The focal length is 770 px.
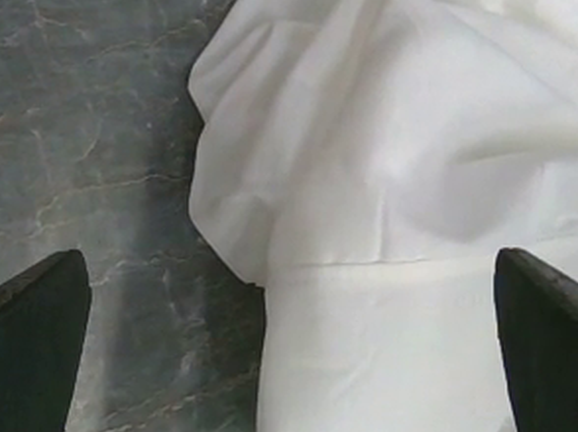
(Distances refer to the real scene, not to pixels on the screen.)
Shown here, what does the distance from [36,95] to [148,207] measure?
59 mm

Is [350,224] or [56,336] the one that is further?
[350,224]

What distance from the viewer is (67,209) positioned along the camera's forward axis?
27.8cm

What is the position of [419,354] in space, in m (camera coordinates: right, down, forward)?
(0.044, 0.047, 0.263)

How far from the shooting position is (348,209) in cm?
24.6

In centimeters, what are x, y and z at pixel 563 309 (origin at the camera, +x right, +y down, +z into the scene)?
(3.9, 1.3, 10.9)

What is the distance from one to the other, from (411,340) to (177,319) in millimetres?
97

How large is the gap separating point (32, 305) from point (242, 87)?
0.181 metres

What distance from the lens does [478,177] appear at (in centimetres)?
27.5

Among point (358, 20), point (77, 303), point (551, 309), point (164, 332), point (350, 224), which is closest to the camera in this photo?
point (551, 309)

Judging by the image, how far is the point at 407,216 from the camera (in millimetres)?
250

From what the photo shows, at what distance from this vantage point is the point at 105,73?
0.281 m

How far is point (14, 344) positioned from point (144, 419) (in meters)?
0.201

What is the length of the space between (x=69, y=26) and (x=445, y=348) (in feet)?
0.575

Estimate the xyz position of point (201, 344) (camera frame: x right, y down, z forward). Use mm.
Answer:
(-35, 51, 313)

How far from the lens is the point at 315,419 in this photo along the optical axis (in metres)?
0.249

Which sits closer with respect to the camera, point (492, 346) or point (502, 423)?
point (492, 346)

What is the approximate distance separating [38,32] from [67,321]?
0.532 feet

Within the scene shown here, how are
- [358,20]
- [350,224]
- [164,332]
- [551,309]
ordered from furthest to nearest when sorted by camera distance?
[164,332], [358,20], [350,224], [551,309]

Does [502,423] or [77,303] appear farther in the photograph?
[502,423]

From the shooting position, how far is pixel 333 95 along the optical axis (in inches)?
10.53

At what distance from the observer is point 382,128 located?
0.828 feet

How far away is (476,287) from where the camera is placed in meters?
0.267
